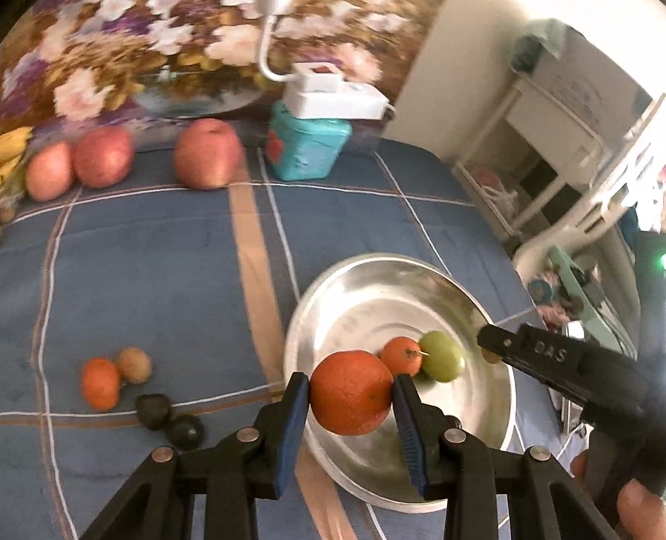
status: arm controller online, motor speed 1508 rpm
**Roughly how much farther back than the green fruit at (443, 362) is the teal box at (307, 146)? Reply in plain English.**
The distance from the camera to the teal box at (307, 146) exceeds that to the green fruit at (443, 362) by 7.4 centimeters.

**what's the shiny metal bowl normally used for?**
holding or mixing food

**What's the z-distance of the brown fruit at (135, 364) from the camera? Reply in plain English.**
Seen from the camera, the brown fruit at (135, 364) lies at a depth of 15.1 centimeters.

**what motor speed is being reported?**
1508 rpm

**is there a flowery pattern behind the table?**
yes, there's a floral print at the back.

**So which is further, the spot at (518, 253) or the spot at (242, 83)? Reply in plain English.**
Of the spot at (518, 253) and the spot at (242, 83), the more remote from the camera is the spot at (518, 253).

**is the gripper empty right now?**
no, it has a round orange fruit between its jaws.

